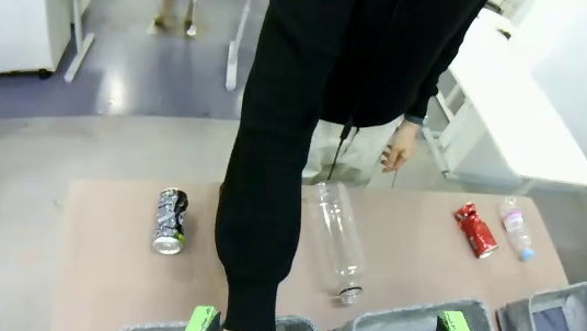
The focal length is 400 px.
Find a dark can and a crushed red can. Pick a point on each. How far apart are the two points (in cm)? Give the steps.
Dark can: at (168, 237), depth ~ 63.2 cm
Crushed red can: at (480, 237), depth ~ 84.6 cm
Gap in the image plane ~ 62.8 cm
Depth gap = 84.6 - 63.2 = 21.4 cm
Straight-line distance = sqrt(gap in the image plane**2 + depth gap**2) = sqrt(62.8**2 + 21.4**2) = 66.3 cm
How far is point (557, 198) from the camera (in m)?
2.652
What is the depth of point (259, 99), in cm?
45.9
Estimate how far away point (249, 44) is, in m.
2.546
